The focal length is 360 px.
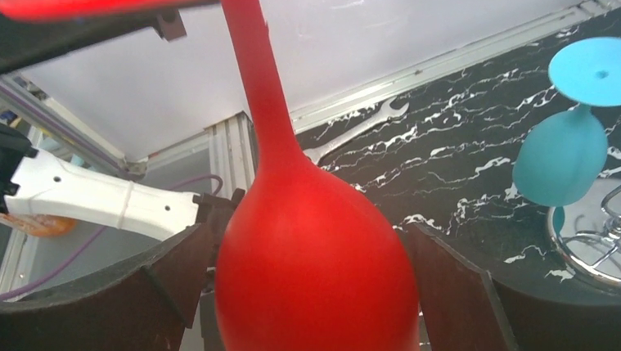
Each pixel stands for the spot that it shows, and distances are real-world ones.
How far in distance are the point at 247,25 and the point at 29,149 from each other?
43.0 cm

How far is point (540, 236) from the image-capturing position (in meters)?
0.46

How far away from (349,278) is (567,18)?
31.31 inches

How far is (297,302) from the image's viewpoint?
0.10m

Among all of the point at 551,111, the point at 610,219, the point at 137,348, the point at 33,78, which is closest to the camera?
the point at 137,348

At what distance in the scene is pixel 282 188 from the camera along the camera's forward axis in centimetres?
10.2

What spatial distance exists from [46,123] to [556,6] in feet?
3.23

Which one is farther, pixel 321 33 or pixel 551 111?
pixel 321 33

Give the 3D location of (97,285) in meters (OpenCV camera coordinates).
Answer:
(-0.048, 0.025, 0.079)

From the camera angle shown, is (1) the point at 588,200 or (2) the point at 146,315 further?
(1) the point at 588,200

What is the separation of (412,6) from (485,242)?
43.3 cm

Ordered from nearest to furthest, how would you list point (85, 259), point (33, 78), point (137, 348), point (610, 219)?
point (137, 348), point (610, 219), point (33, 78), point (85, 259)

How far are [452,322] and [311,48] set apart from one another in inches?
25.07

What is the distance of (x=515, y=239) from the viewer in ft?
1.53

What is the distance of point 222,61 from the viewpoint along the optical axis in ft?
2.12

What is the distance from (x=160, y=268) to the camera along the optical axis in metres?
0.10

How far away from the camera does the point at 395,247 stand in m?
0.12

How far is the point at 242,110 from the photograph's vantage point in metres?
0.75

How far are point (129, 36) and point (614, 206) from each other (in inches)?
28.72

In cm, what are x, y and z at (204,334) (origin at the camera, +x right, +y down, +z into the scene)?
(-15.8, 23.7, 52.2)

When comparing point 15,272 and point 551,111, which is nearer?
point 551,111

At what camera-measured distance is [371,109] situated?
0.66 metres

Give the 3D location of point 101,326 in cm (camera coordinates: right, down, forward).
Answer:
(-4.5, 3.3, 7.6)
